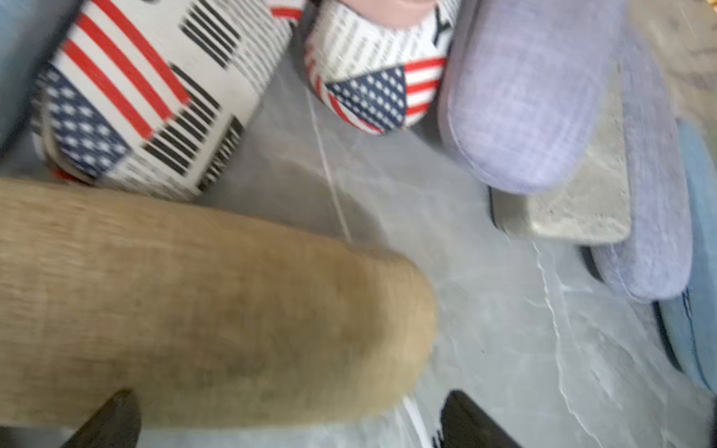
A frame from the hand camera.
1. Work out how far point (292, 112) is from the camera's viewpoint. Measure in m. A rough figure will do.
0.16 m
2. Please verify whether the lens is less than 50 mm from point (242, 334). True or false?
false
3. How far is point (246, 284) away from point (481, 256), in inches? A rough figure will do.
6 in
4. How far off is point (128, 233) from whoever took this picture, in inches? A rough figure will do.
3 in
